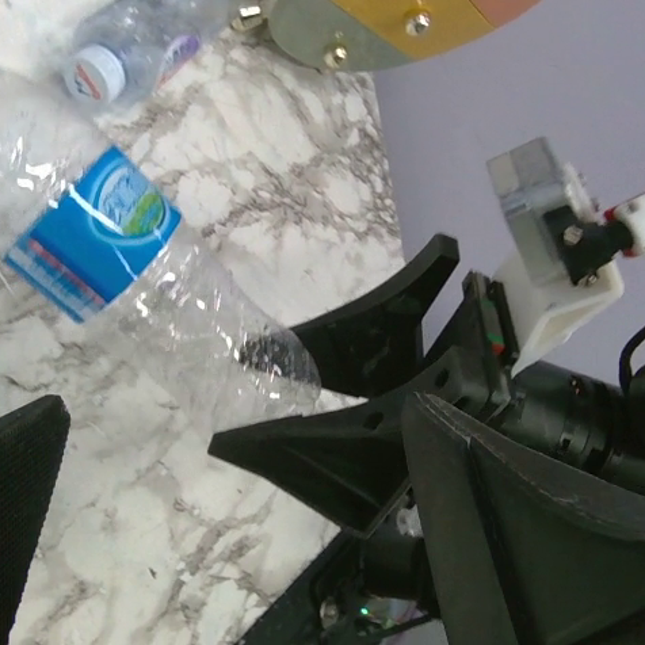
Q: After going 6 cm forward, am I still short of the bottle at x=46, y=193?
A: Yes.
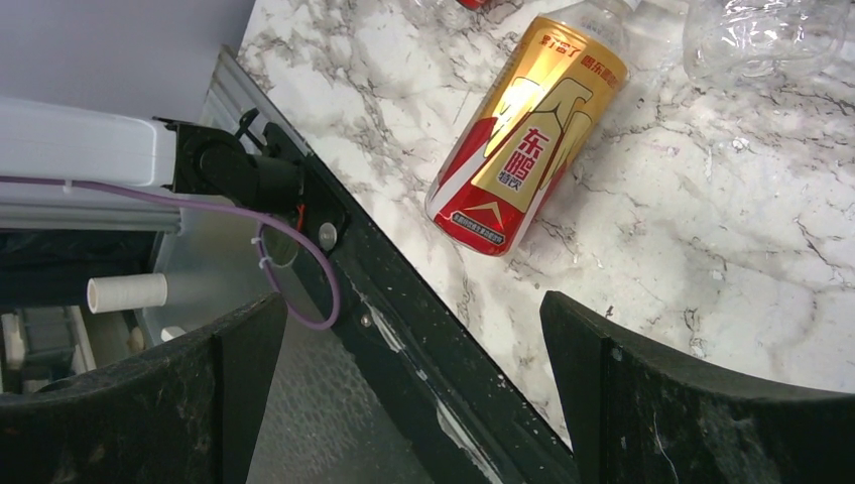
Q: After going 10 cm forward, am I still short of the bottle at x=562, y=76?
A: Yes.
